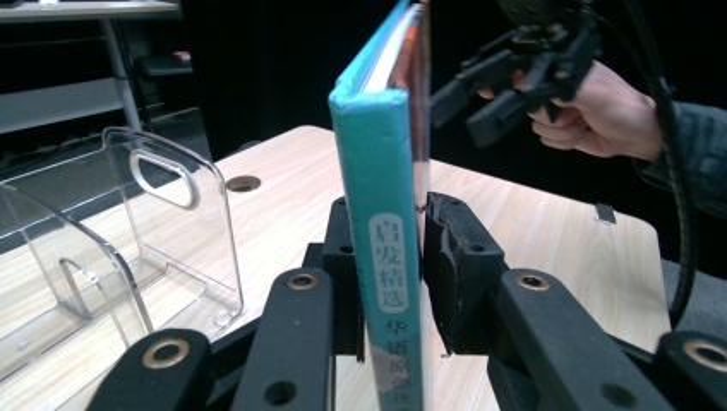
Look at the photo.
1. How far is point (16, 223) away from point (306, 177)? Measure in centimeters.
33.7 centimeters
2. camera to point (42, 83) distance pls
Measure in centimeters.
163.2 centimeters
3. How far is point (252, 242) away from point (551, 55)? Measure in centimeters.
34.0 centimeters
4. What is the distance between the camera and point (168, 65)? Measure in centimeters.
192.7 centimeters
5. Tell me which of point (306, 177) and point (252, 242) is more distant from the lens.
point (306, 177)
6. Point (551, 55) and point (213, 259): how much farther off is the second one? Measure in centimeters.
4.9 centimeters
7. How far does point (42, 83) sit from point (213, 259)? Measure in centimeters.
193.2 centimeters
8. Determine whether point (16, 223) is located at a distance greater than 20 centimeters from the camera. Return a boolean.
true
